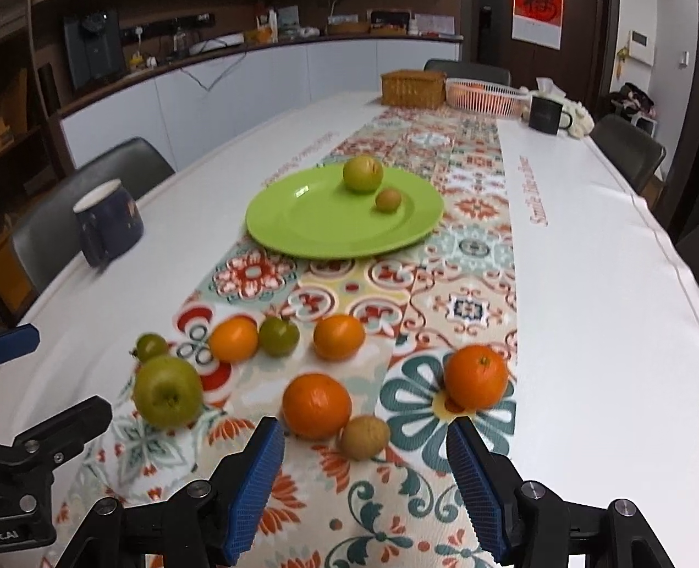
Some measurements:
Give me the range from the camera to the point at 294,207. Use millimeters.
About 391 mm from the camera.
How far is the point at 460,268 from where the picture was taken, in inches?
It's 11.8 in away.
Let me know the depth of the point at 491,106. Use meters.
About 0.783 m from the camera.
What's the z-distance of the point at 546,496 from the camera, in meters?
0.062 m.
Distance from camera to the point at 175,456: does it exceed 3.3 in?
yes
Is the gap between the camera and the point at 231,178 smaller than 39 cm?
no
